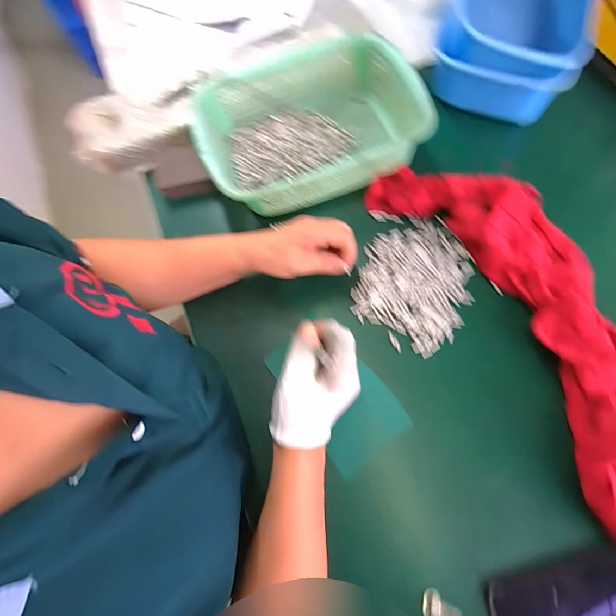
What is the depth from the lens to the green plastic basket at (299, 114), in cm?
44.8
